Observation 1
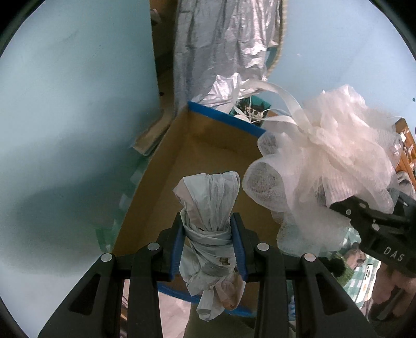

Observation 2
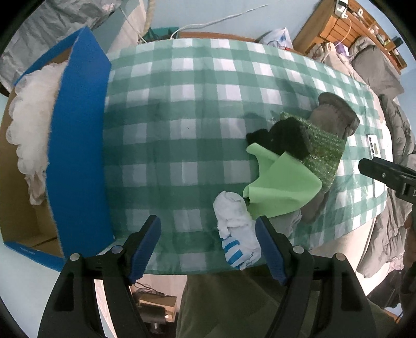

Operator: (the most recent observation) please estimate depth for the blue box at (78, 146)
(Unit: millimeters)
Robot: 131 mm
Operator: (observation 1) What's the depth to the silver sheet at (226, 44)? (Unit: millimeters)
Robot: 298 mm
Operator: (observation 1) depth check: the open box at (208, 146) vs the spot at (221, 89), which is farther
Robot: the spot at (221, 89)
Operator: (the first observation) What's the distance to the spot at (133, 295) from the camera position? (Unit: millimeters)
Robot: 44 mm
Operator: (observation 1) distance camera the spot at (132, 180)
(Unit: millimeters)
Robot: 317 mm
